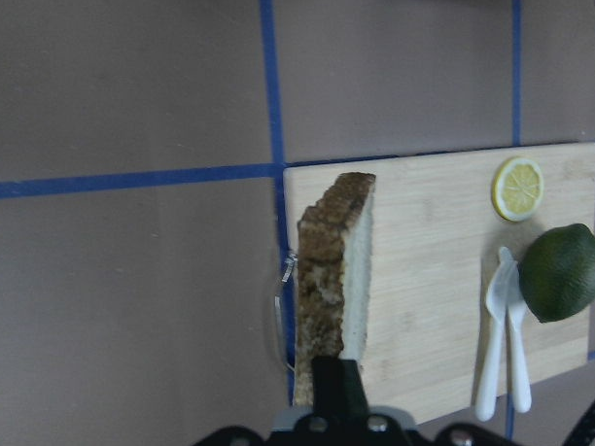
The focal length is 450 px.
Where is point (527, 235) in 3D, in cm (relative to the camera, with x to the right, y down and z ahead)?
(21.3, 1.2, 41.7)

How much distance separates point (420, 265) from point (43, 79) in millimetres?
299

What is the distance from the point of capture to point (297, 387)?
0.546 feet

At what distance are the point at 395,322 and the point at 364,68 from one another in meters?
0.204

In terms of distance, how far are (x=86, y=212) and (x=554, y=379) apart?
475 mm

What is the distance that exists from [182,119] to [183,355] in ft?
0.548

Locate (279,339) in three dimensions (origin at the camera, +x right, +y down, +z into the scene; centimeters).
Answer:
(-1.4, 9.1, 35.2)

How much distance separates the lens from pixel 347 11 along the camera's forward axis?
33.5cm

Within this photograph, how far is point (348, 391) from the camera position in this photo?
13.2 cm

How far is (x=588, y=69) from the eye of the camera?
1.419 ft

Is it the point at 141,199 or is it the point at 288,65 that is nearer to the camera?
the point at 141,199

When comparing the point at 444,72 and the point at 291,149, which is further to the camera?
the point at 444,72

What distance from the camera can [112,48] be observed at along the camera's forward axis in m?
0.282

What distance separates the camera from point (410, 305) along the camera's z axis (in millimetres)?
376

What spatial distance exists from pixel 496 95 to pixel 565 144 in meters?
0.089

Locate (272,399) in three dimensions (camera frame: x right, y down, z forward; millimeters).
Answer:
(-20, 140, 359)

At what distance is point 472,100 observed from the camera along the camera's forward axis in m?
0.388

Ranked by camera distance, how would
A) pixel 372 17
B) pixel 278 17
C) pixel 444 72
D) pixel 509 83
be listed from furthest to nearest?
pixel 509 83 → pixel 444 72 → pixel 372 17 → pixel 278 17

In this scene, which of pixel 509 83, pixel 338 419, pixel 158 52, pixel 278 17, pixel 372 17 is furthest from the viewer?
pixel 509 83

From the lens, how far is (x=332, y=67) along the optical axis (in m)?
0.337

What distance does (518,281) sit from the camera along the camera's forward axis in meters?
0.413

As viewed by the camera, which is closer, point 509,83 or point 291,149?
point 291,149

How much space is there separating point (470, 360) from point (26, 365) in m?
0.355
